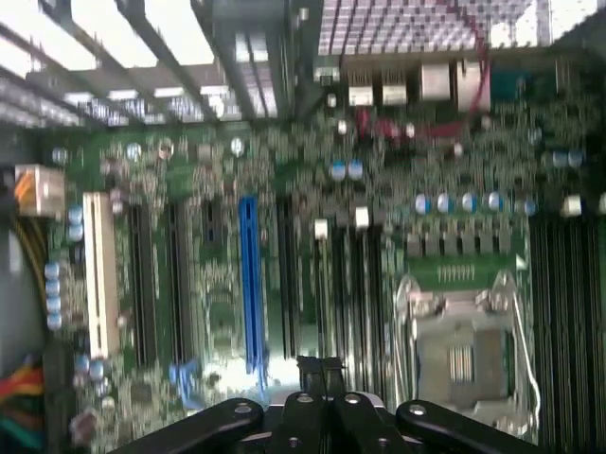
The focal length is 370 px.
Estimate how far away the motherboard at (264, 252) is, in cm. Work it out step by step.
True size: about 27.2 cm
Edge pixels: (50, 259), (530, 245)
Apparent size = sqrt((530 - 50)^2 + (259 - 245)^2) = 480 px
Depth = focal length * true size / apparent size = 370 * 27.2 / 480 = 21.0 cm
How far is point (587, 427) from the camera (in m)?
0.21
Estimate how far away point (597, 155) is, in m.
0.21
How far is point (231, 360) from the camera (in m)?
0.21
